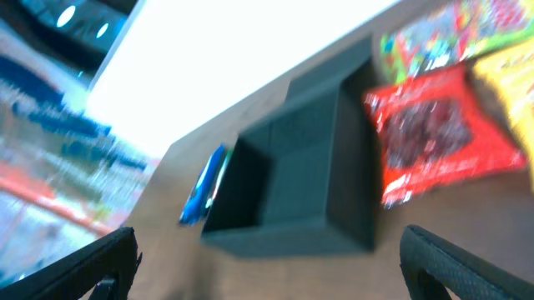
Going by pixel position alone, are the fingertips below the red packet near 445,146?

yes

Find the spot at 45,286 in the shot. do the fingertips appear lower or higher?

higher

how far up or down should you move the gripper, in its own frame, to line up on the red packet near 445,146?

1.1 inches down

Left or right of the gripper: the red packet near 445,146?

right

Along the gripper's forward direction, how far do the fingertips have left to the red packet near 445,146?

5.9 inches

